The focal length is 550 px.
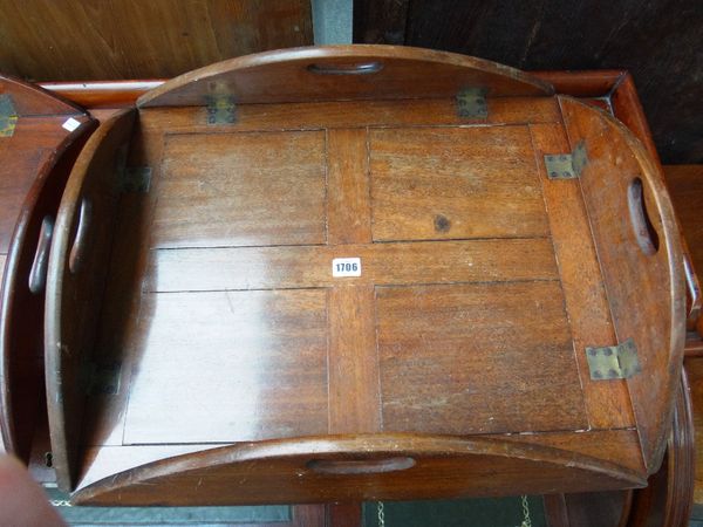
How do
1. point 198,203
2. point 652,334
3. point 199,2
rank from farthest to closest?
point 199,2, point 198,203, point 652,334

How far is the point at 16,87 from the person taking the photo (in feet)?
3.46

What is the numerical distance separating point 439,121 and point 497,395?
0.48m

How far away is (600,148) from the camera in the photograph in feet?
2.88

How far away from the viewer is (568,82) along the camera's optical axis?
1084 mm

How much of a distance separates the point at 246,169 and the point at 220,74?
0.52 feet

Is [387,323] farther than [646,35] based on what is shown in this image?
No

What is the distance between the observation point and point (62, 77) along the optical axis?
4.33 feet

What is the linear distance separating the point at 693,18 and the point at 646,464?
952 millimetres

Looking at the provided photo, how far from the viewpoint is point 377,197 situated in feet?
3.01

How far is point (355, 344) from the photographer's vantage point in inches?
32.4

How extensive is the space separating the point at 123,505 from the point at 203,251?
391 millimetres

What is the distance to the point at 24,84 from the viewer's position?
1052 mm

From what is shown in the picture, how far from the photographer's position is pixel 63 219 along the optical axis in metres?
0.76

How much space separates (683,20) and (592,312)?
75cm

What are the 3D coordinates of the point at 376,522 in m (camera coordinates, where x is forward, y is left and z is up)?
(1.42, -0.07, -0.67)

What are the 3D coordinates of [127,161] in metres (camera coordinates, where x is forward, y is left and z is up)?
(0.95, 0.39, 0.18)

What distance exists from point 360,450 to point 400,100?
62cm

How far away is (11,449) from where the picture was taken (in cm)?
80

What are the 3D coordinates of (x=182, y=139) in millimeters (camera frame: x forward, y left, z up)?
(966, 299, 218)

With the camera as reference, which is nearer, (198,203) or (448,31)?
(198,203)

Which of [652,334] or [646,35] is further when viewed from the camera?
[646,35]

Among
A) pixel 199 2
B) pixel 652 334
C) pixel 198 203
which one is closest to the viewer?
pixel 652 334
